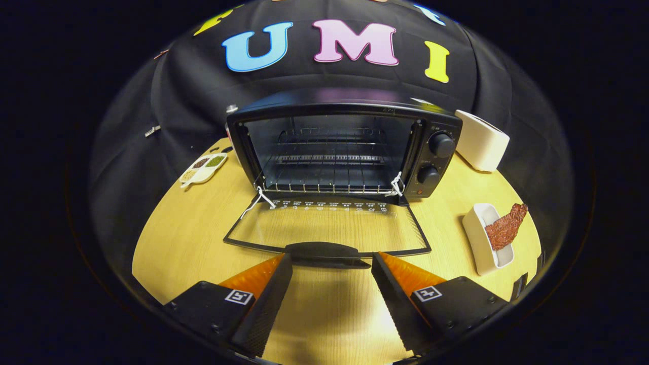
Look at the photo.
In this image, the depth of the spot at 379,196 is roughly 27.7 cm.
The distance from the camera to the spot at 292,241 is 25.0 cm.
The segment joining the spot at 331,297 and the spot at 379,196 has a length of 20.0 cm.
In camera coordinates, the spot at 218,100 has a depth of 53.6 cm.
Of the spot at 238,79 and the spot at 331,297, nearest the camera position is the spot at 331,297.
